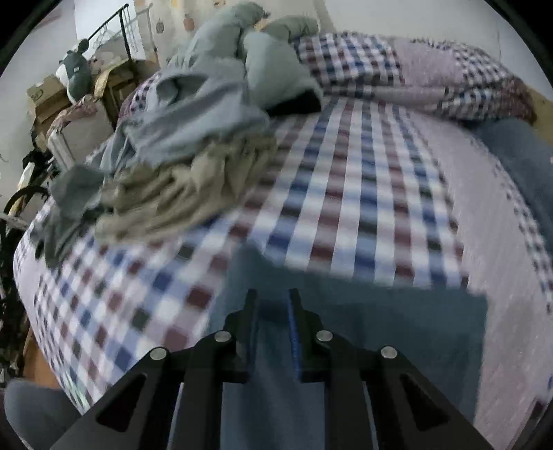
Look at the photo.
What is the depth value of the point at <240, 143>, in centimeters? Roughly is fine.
27 centimeters

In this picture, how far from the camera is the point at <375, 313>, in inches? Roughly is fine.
6 inches

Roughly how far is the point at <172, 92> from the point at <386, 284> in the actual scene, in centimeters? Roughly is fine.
52 centimeters

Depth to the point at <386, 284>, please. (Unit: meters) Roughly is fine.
0.19 meters

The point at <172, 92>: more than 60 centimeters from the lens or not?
no

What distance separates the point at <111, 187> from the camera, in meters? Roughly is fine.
0.25 meters

